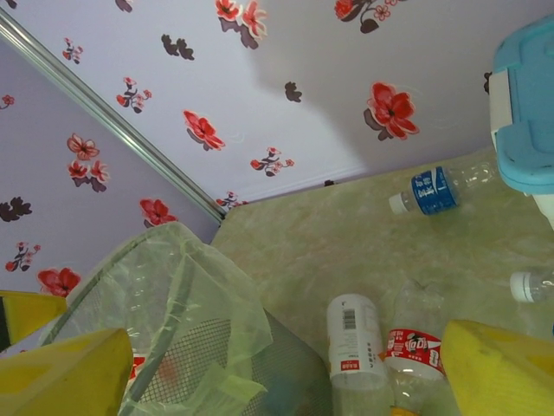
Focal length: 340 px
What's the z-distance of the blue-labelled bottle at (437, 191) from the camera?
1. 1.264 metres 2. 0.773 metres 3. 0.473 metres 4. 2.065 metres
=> 3
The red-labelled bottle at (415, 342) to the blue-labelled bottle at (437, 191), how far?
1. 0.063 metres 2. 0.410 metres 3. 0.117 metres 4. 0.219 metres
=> 4
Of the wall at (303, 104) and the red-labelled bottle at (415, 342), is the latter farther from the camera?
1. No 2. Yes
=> 1
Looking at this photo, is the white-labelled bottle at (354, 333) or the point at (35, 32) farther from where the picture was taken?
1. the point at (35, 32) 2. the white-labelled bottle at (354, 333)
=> 1
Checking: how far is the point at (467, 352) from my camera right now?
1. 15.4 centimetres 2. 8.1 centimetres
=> 2
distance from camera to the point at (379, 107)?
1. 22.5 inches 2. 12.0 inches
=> 1
